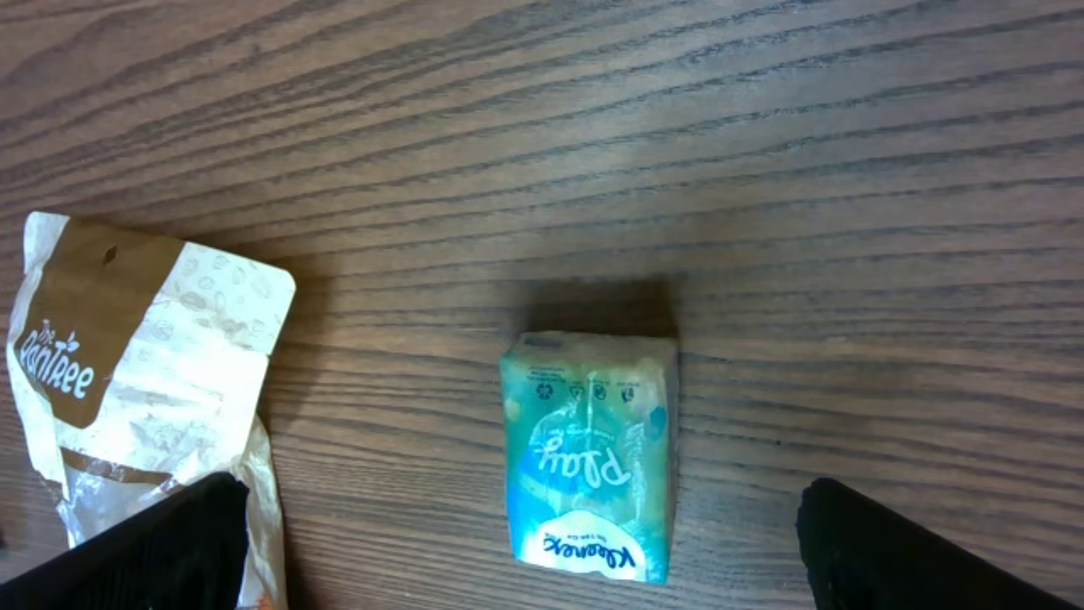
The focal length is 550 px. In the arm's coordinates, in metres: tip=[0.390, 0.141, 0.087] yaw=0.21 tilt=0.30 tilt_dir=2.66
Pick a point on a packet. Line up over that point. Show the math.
Packet: at (588, 383)
Where the gripper would land: (584, 389)
Offset right in the image ≈ 0.000 m
Offset up in the image ≈ 0.001 m
Image right, in the arm's axes = (cos(yaw), sin(yaw)) = (cos(0.21), sin(0.21)) = (0.978, 0.208)
Image up, in the arm's axes = (-sin(yaw), cos(yaw)) = (-0.208, 0.978)
Move = offset right × image right + offset up × image up = 0.000 × (0.978, 0.208) + 0.001 × (-0.208, 0.978) = (0.000, 0.001) m
Target = tip + move = (0.390, 0.141) + (0.000, 0.001) = (0.390, 0.142) m
Distance to move = √(0.000² + 0.001²) = 0.001 m
Lined up before moving (within 0.02 m)? 0.001 < 0.02, so yes
